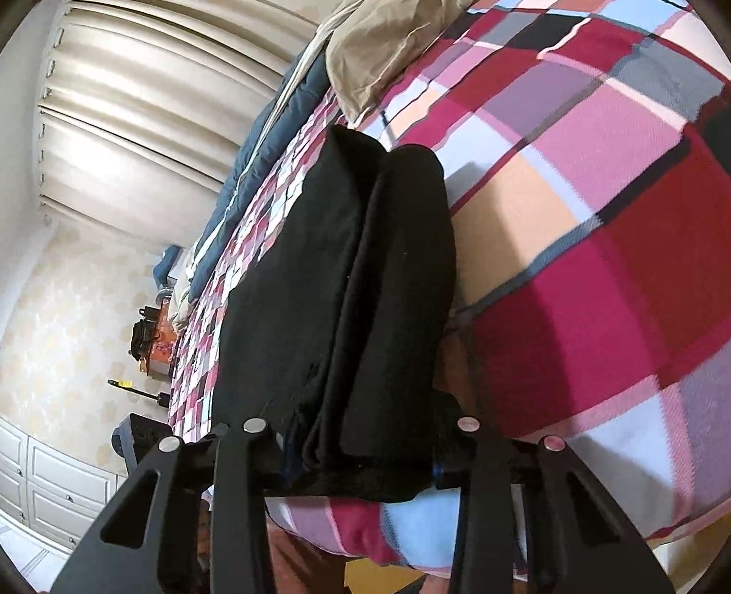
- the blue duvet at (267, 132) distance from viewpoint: 82.5 cm.
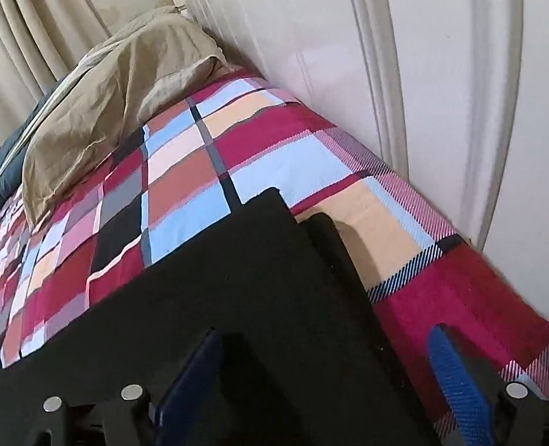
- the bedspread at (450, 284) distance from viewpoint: 10.8 cm.
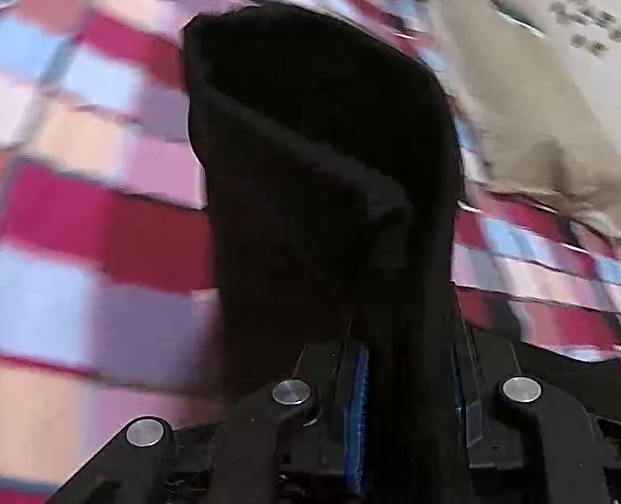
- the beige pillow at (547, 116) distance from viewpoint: 62.1 cm.
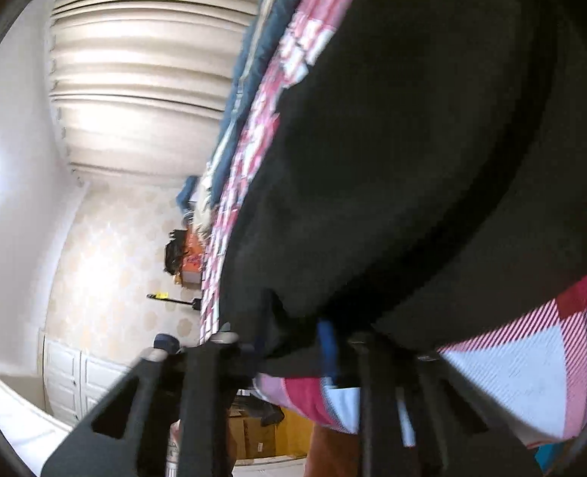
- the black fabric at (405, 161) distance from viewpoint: 7.9 cm.
